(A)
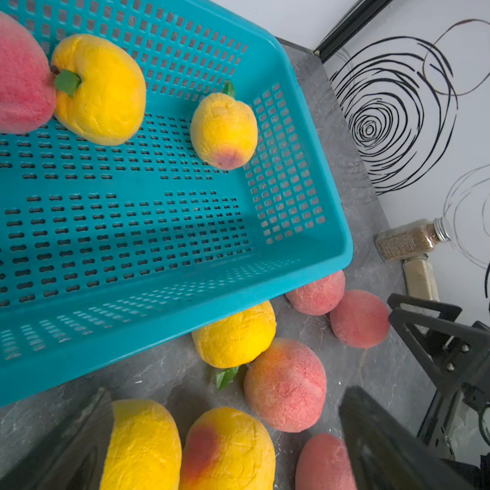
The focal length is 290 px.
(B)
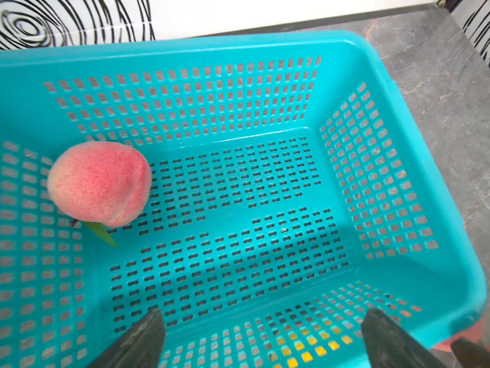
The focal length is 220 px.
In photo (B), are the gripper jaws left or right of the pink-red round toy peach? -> Right.
